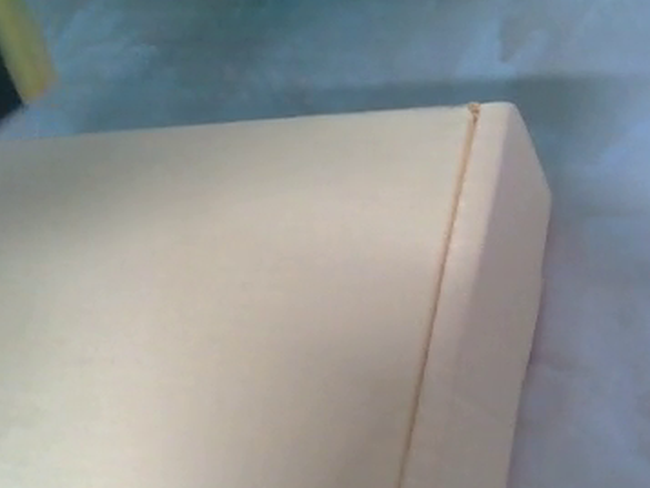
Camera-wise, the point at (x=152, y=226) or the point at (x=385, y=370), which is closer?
The point at (x=385, y=370).

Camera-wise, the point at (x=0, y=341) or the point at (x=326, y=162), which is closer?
The point at (x=326, y=162).

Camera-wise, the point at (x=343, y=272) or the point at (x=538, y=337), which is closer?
The point at (x=343, y=272).

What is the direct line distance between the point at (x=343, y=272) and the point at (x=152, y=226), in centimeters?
4.8 cm.

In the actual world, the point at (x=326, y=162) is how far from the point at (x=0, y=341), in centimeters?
8.3 cm.

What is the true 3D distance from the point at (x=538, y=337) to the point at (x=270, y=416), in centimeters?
6.1 cm.

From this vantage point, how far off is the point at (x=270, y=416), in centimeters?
11.8 cm.

